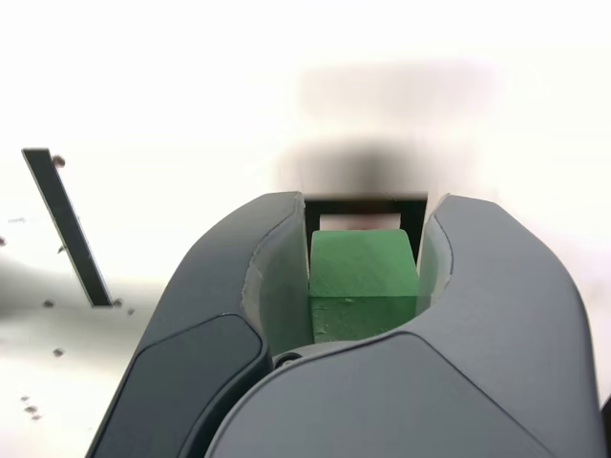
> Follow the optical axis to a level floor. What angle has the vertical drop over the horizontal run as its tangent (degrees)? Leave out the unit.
58
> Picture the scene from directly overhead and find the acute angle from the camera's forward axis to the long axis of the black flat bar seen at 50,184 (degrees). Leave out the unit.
4
